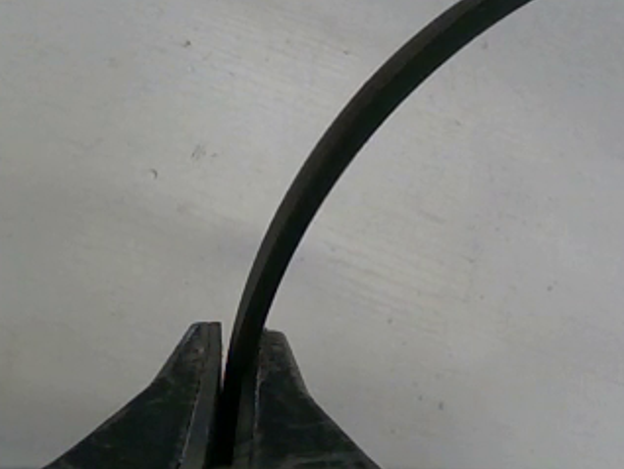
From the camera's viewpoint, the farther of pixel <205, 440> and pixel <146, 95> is pixel <146, 95>.
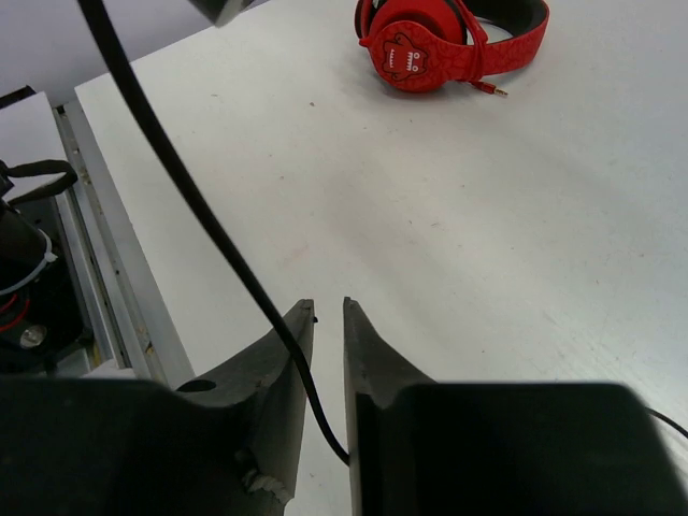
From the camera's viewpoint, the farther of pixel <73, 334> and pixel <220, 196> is pixel <220, 196>.
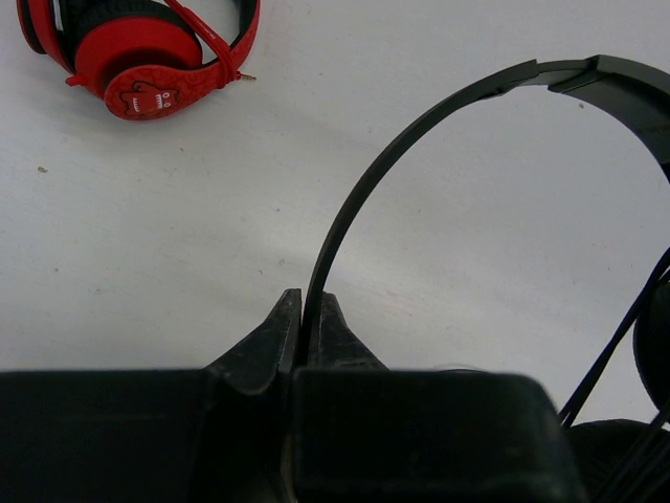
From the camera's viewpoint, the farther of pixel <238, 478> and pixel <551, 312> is pixel <551, 312>.
